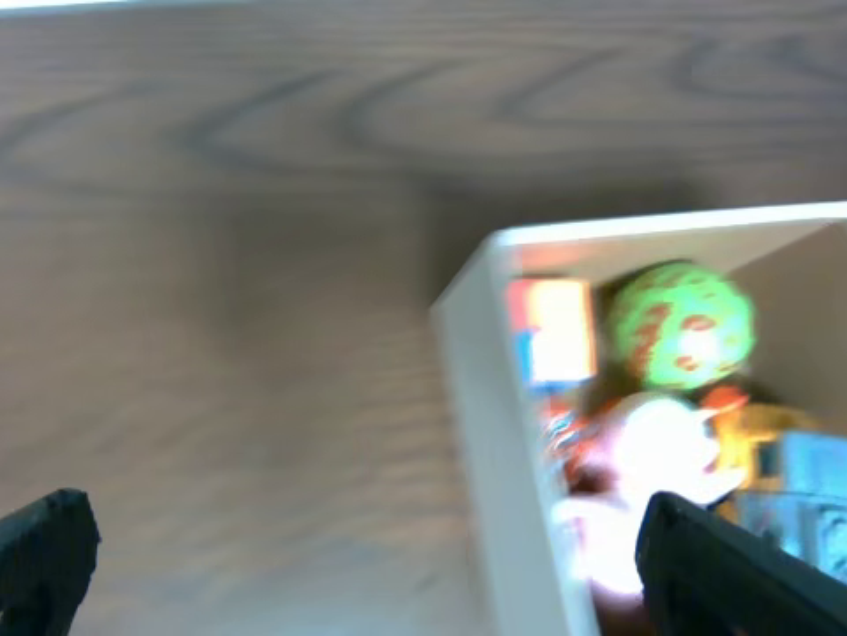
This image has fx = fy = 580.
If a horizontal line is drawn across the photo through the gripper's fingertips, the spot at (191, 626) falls below it.
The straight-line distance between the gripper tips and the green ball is 24.3 centimeters.
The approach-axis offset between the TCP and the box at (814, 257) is 19.7 centimeters.
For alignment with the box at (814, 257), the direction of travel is right.
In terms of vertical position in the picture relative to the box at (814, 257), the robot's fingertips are further down.
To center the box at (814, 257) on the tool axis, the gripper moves 22.8 centimeters right and 2.4 centimeters down.
